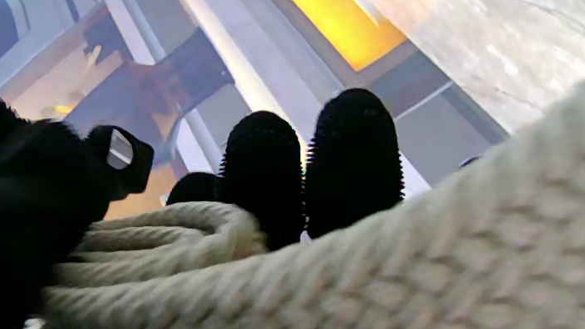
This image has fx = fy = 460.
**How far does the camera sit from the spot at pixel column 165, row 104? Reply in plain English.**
Seen from the camera, the spot at pixel column 165, row 104 lies at a depth of 58.7 centimetres.

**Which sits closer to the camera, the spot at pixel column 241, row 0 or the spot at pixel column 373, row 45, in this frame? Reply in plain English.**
Comparing the spot at pixel column 241, row 0 and the spot at pixel column 373, row 45, the smaller distance from the camera belongs to the spot at pixel column 373, row 45.

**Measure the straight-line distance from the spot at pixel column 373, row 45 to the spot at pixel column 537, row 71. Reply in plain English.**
Measured point to point, the spot at pixel column 373, row 45 and the spot at pixel column 537, row 71 are 24.2 centimetres apart.

